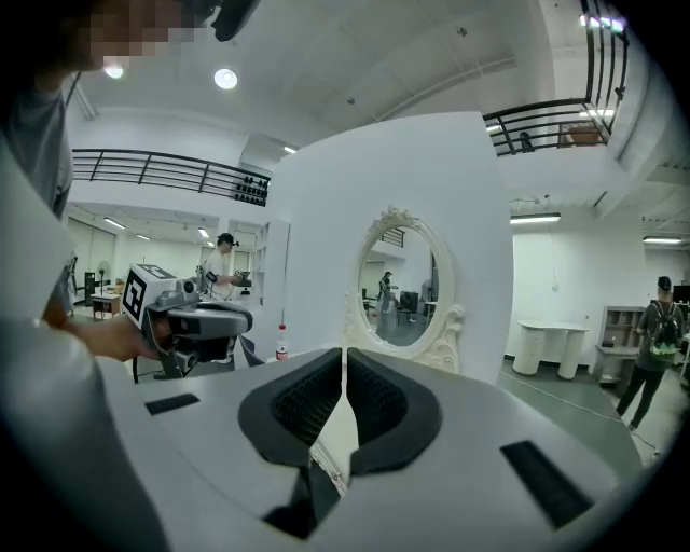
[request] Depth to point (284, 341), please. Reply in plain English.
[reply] The depth is 78.7 centimetres.
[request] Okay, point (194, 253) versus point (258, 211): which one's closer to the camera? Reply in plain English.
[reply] Point (258, 211) is closest.
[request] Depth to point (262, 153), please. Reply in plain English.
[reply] That's 400.0 centimetres.
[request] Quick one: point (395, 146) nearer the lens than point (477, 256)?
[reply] Nope
